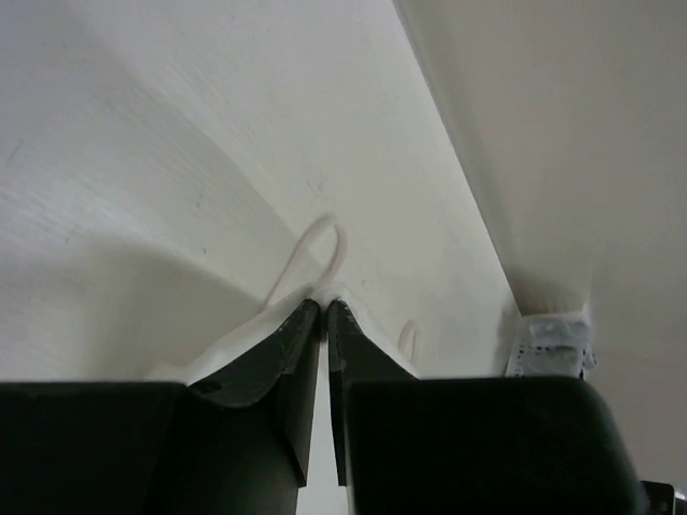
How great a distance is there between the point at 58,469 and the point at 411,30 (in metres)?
0.40

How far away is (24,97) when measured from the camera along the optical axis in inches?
5.92

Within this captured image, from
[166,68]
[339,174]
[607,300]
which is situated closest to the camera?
[166,68]

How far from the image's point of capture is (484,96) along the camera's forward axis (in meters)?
0.41

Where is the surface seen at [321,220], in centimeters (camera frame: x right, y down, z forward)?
(-1.0, -3.0, 28.9)

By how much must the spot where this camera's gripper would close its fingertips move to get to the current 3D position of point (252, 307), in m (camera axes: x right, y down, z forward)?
(-0.044, 0.009, 0.097)

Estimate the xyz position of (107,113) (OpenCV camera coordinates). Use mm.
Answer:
(-95, -63, 173)

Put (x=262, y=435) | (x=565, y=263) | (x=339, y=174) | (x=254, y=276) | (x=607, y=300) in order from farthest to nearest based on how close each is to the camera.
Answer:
1. (x=607, y=300)
2. (x=565, y=263)
3. (x=339, y=174)
4. (x=254, y=276)
5. (x=262, y=435)

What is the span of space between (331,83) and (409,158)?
0.397 feet

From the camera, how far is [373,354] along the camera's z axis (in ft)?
0.31

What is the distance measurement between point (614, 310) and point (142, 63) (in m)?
0.75

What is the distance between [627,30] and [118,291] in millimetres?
386

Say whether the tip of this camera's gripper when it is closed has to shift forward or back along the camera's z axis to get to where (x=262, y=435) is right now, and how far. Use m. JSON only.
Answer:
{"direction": "back", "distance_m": 0.088}

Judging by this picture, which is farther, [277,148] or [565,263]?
[565,263]

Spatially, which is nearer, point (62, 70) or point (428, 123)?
point (62, 70)

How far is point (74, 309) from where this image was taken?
171 millimetres

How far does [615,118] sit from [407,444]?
0.45m

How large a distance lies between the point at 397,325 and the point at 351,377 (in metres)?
0.32

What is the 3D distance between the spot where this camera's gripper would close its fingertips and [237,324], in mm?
105

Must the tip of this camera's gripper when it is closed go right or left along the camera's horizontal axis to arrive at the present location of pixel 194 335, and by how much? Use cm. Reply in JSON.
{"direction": "left", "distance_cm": 6.8}

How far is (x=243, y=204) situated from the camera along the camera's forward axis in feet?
0.77

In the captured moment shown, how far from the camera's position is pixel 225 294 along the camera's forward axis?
23.1 cm

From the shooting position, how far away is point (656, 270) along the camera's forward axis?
1.768ft

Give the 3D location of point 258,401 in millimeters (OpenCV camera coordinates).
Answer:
(-11, 20, 62)

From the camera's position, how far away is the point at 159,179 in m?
0.19

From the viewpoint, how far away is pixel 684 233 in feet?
1.52
